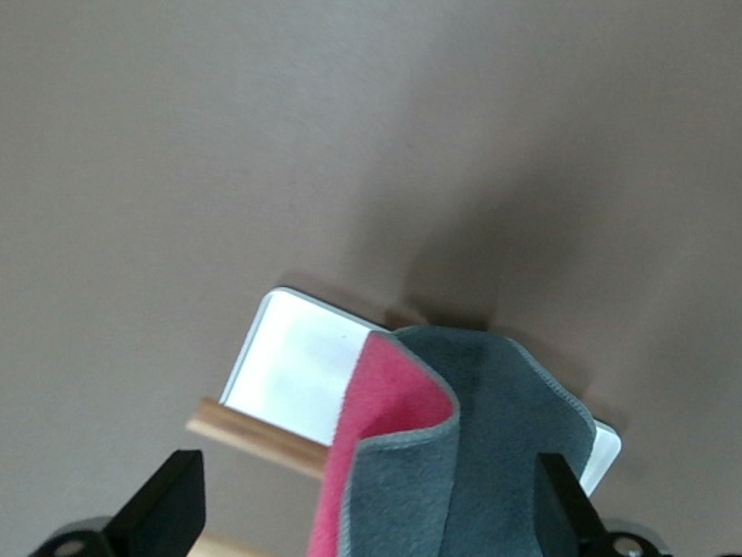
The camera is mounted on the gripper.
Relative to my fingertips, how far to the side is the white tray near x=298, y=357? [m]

0.055 metres to the left

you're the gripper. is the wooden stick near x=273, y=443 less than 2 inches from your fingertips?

No

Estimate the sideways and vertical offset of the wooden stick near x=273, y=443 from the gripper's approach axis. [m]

0.048 metres to the left, then 0.029 metres down

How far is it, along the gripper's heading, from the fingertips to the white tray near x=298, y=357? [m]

0.170 metres

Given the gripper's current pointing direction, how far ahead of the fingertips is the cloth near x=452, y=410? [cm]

6.3 centimetres

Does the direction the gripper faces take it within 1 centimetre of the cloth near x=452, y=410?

No

